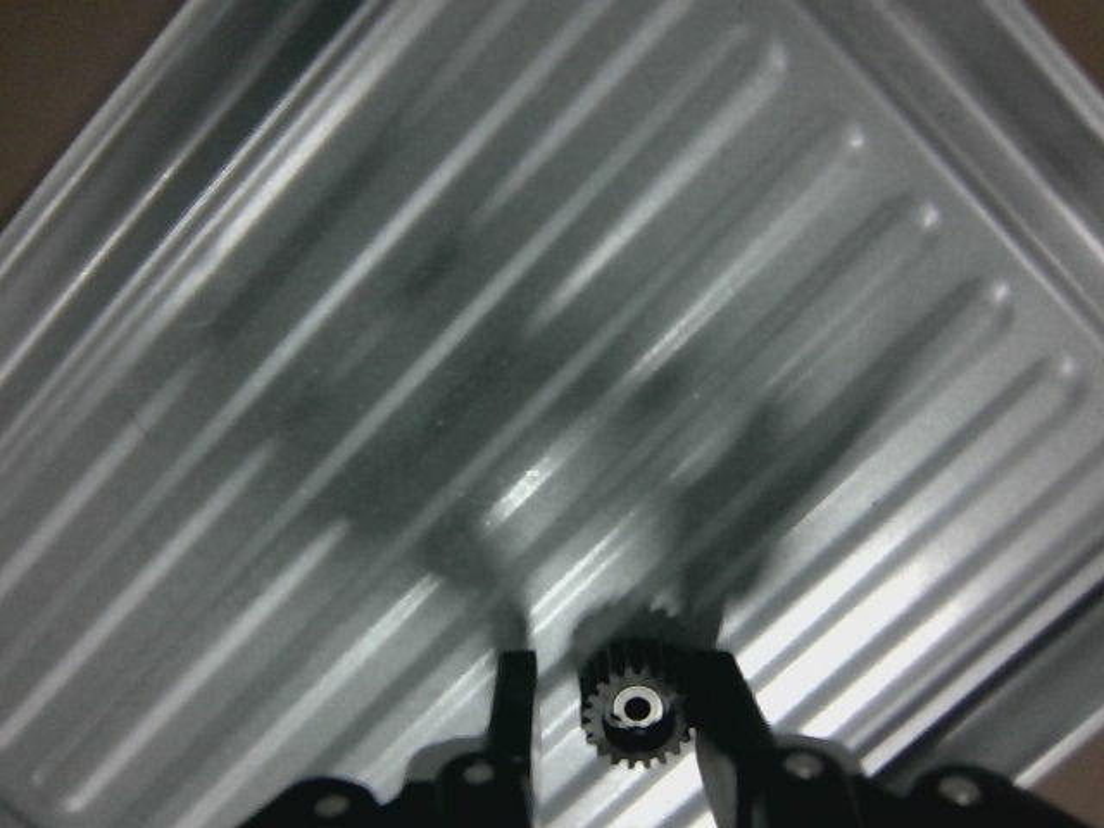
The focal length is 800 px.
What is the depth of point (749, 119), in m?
0.135
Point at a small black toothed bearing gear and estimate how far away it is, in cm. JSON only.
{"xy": [633, 699], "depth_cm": 14.6}
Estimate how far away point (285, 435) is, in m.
0.147
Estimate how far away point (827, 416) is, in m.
0.144
